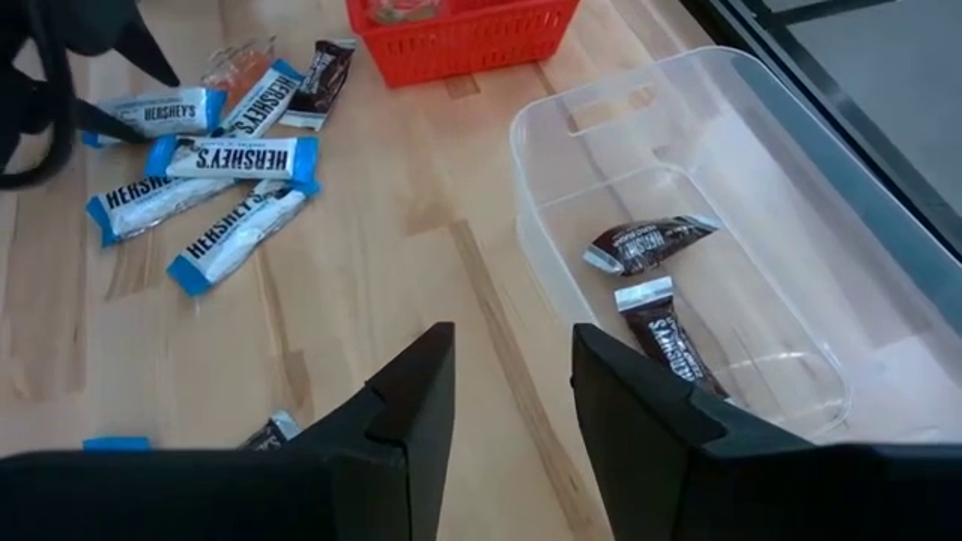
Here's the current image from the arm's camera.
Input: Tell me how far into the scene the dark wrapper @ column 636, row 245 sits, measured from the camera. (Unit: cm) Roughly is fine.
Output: 26
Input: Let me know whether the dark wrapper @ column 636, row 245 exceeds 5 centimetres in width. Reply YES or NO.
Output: NO
